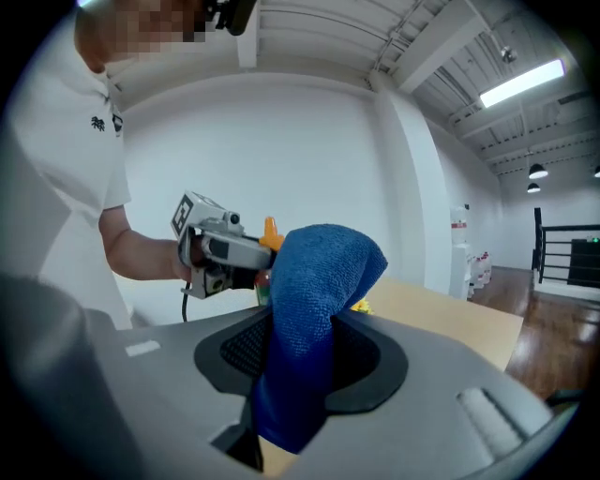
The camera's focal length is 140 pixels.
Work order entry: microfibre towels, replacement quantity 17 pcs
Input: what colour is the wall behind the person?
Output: White
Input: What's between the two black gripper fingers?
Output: A blue cloth
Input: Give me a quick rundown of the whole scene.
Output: A gripper is holding a piece of fabric over a light wooden table, while a person in a white T-shirt stands on the left with another handheld device. Behind them is a plain room with pale walls, exposed ceiling beams and a lit ceiling light. Off to the right there is a dark wood floor and a black railing.
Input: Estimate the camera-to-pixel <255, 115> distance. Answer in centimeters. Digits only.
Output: 92.7
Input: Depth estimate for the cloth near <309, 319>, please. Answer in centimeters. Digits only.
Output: 7.2
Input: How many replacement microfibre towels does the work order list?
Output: The work order lists 17 pcs.
